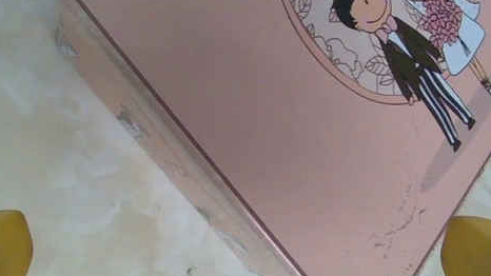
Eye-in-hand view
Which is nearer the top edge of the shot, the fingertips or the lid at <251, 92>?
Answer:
The lid at <251, 92> is closer to the top edge than the fingertips.
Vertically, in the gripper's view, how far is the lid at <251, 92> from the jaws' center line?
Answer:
Estimate: 0.2 inches up.
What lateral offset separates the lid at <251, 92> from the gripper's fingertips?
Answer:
My estimate is 0.2 inches right.
